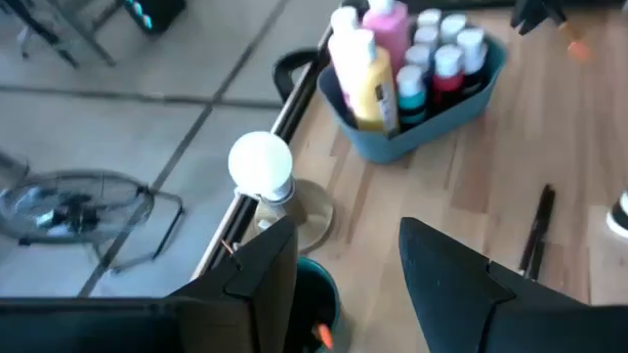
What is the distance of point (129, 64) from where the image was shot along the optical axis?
9.590 feet

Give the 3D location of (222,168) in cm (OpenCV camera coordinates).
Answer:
(-48.6, -4.3, 178.3)

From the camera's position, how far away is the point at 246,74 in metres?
2.26

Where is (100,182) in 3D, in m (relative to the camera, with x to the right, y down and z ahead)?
(-0.835, 0.024, 1.306)

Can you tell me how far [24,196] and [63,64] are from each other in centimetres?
286.7

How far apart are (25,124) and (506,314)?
3.77 meters

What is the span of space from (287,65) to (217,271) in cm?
53.7

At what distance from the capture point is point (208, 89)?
7.527 ft

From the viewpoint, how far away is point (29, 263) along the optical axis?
1.80 meters

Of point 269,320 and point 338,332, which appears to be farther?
point 338,332

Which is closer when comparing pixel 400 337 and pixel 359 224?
pixel 400 337

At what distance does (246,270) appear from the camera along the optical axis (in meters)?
0.07

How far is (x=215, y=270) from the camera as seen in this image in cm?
7.0

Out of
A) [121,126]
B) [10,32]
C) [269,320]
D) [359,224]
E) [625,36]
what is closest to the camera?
[269,320]

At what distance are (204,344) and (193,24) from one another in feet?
11.35

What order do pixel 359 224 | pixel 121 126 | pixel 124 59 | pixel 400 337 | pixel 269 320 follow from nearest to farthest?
pixel 269 320 → pixel 400 337 → pixel 359 224 → pixel 121 126 → pixel 124 59

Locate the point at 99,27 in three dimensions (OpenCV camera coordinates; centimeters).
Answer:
(-206.7, -144.5, 322.2)

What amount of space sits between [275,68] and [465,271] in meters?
0.55

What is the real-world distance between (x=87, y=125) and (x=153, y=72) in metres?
0.64

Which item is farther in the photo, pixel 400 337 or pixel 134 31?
pixel 134 31

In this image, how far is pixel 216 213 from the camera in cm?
160.5

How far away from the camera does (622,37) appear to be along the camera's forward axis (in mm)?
426

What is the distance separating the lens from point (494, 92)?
0.44 m
